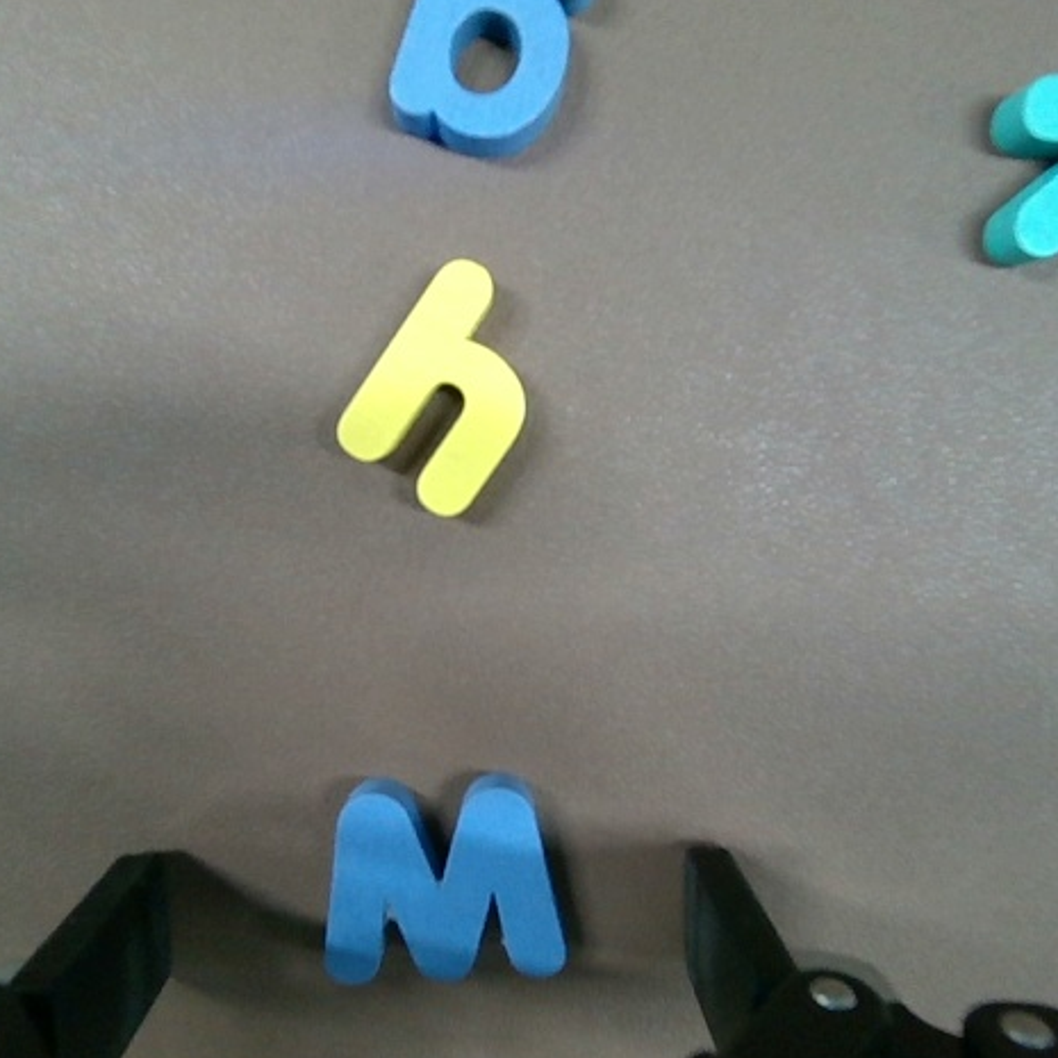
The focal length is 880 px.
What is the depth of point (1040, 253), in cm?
12.8
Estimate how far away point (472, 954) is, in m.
0.14
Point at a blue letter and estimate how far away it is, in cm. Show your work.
Position in the image: (385, 870)
Edges: (333, 884), (547, 873)
Size in the image = √((547 − 333)² + (884 − 873)²) = 214 px
True size ≈ 3.4 cm
Distance from the camera = focal length × true size / size in the image = 880 × 3.4 / 214 = 14.0 cm
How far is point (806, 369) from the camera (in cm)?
13.7
